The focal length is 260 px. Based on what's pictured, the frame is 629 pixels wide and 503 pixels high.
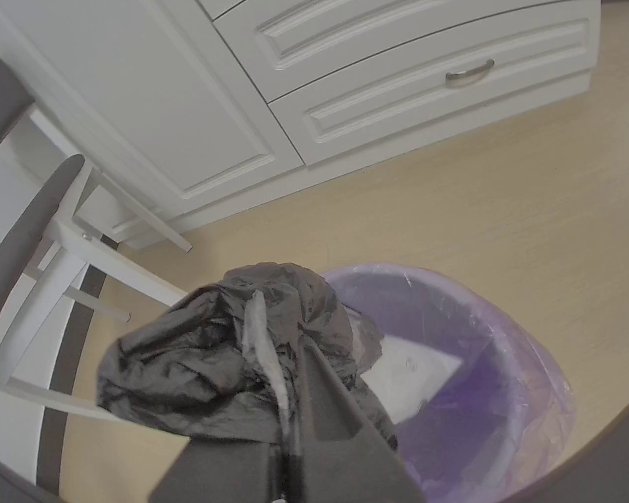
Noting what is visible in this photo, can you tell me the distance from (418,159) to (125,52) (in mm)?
658

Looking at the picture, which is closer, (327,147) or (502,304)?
(502,304)

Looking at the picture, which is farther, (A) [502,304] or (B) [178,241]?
(B) [178,241]

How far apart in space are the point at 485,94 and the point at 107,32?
2.475 feet

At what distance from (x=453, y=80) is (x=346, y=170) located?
31.6 centimetres

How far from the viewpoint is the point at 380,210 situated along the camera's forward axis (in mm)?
540

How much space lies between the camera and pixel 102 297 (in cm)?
84.0

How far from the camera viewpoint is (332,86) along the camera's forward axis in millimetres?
414

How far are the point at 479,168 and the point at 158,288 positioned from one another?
0.64m

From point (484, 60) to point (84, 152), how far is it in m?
0.94

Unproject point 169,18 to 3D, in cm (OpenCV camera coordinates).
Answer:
(-22.8, -37.3, 26.3)

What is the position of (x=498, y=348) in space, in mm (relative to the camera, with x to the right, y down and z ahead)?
(128, 70, 157)

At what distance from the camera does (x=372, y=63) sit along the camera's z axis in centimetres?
37.9

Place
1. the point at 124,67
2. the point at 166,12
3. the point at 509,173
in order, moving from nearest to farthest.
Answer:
1. the point at 166,12
2. the point at 124,67
3. the point at 509,173

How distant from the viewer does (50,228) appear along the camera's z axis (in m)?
0.20

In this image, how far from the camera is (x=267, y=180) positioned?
0.62m

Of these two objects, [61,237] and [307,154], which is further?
[307,154]

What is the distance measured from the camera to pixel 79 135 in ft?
1.35

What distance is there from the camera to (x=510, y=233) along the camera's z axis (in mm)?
402

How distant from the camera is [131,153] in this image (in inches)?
19.22

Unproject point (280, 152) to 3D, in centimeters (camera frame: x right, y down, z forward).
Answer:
(-7.4, -22.1, 54.0)

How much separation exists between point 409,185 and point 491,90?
0.915 feet

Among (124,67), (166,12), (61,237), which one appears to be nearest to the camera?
(61,237)
